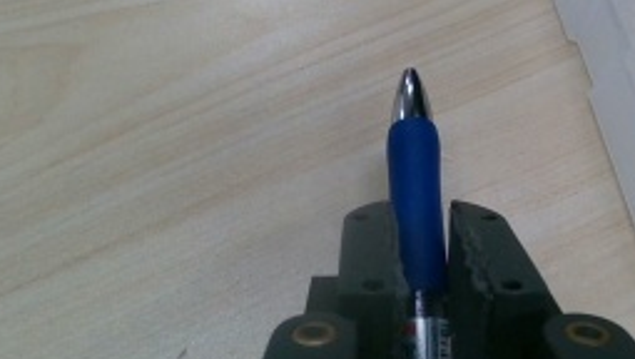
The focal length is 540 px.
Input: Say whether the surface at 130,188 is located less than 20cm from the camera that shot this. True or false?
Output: true
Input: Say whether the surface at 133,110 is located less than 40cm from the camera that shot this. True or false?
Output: true
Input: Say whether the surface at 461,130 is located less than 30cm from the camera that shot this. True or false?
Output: true
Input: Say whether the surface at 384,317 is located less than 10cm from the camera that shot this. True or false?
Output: true
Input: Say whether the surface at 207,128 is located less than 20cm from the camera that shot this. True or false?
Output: true
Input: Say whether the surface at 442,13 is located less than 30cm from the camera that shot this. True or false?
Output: true
